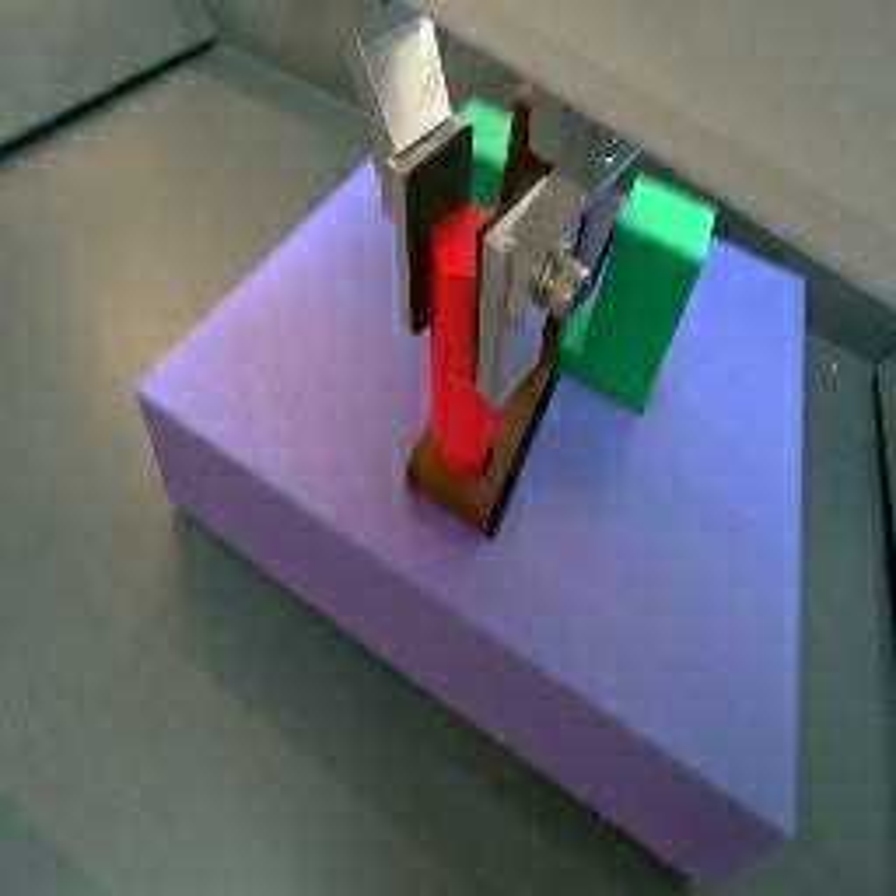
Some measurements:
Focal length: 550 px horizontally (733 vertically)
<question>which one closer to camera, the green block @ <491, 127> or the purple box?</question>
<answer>The purple box</answer>
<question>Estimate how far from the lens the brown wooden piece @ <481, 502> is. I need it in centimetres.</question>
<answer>Roughly 18 cm</answer>
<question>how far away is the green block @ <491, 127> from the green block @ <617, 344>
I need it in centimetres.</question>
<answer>Roughly 8 cm</answer>
